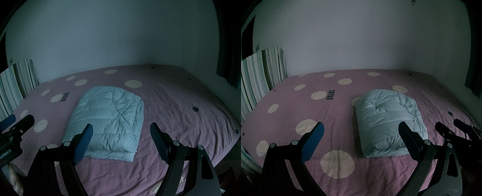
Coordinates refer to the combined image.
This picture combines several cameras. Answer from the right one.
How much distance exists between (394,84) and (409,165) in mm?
560

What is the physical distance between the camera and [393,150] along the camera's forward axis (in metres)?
0.23

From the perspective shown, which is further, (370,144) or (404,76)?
(404,76)

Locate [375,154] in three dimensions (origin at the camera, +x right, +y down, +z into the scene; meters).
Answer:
(0.038, 0.160, 0.227)

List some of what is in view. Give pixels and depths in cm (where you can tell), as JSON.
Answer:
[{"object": "white wall", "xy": [361, 37], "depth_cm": 72.4}, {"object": "green-and-white striped headboard cover", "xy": [259, 72]}]

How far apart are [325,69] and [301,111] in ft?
1.95

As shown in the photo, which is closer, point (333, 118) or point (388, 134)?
point (388, 134)

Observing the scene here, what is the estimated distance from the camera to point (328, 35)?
2.271 ft

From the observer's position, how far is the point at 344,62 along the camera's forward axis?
85.2 cm

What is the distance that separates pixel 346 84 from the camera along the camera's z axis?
2.121 feet

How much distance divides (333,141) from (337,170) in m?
0.11

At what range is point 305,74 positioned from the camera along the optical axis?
86.7cm

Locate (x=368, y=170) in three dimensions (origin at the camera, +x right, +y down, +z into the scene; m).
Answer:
(0.022, 0.210, 0.209)

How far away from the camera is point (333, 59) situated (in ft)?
2.72

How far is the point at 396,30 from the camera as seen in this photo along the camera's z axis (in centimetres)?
67.3

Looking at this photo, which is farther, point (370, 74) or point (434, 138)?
point (370, 74)

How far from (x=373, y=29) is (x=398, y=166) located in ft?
3.17

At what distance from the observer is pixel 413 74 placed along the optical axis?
0.84 meters
